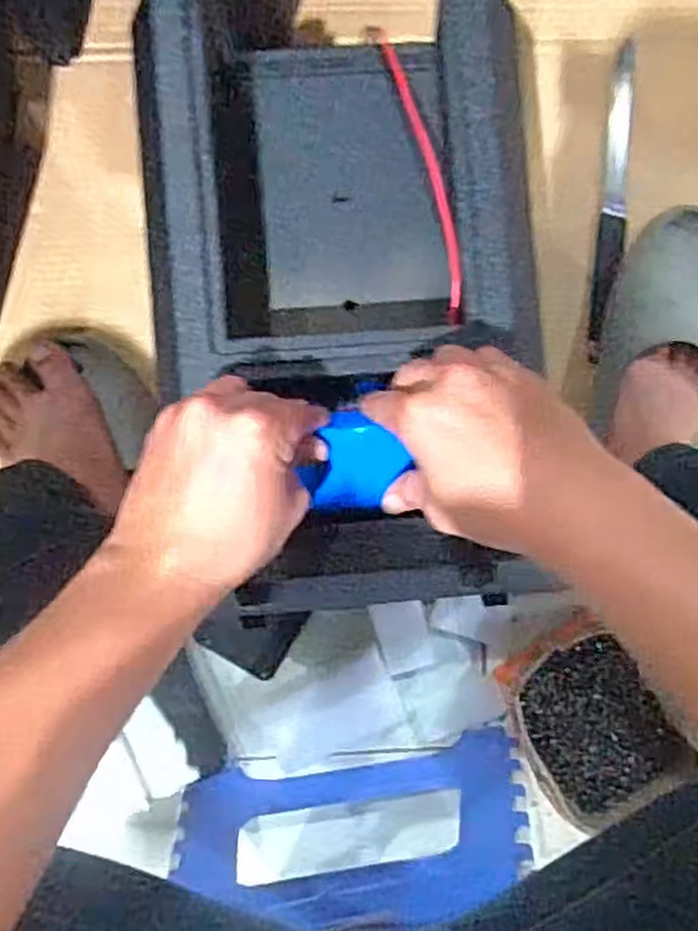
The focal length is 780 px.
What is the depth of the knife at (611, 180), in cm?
75.7
